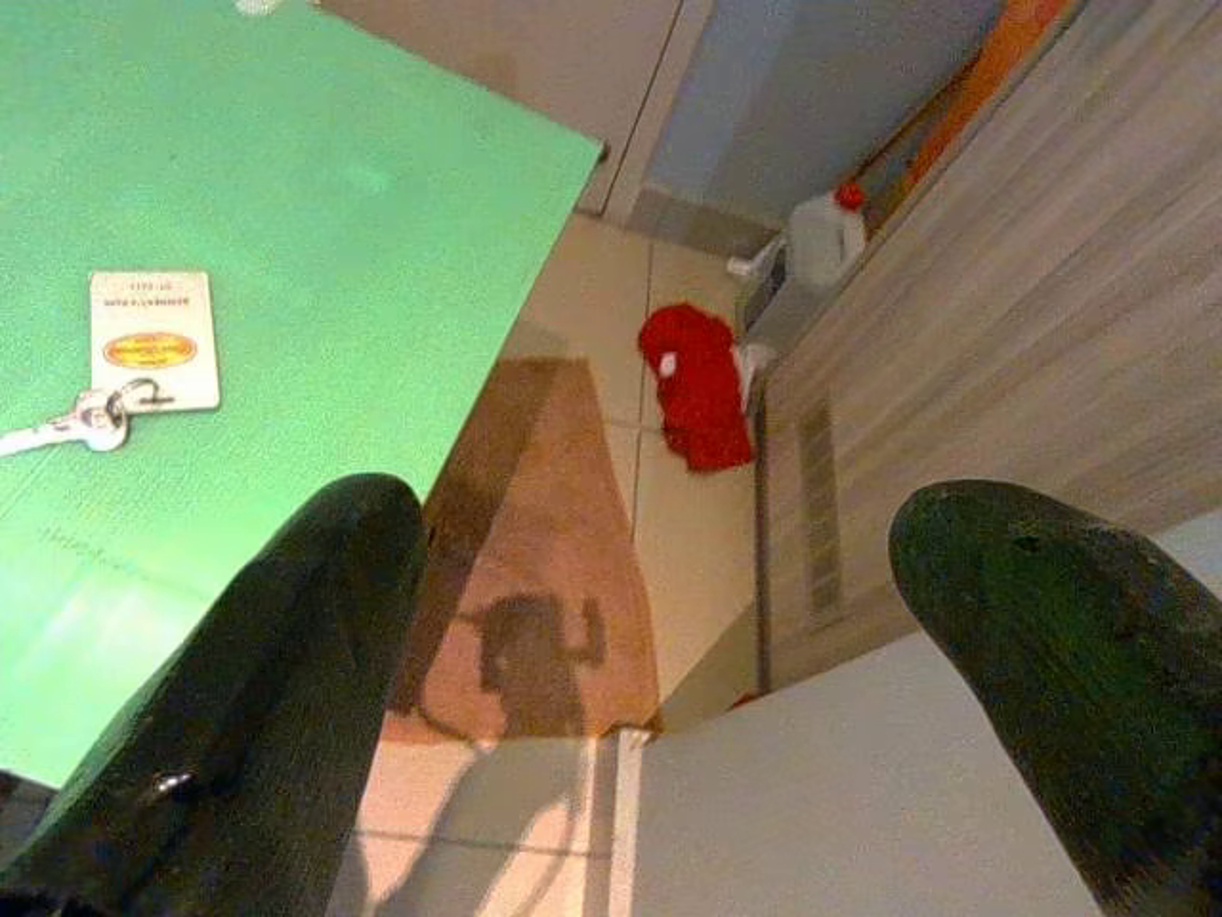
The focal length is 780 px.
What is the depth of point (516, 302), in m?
0.436
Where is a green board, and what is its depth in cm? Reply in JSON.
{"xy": [371, 209], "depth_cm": 44.0}
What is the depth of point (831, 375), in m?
0.866
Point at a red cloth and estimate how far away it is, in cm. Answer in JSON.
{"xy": [701, 402], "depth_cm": 103.2}
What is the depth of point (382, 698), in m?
0.091
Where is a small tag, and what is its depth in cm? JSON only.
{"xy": [149, 316], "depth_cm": 36.4}
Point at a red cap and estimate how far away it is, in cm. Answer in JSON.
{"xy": [850, 195], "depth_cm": 97.3}
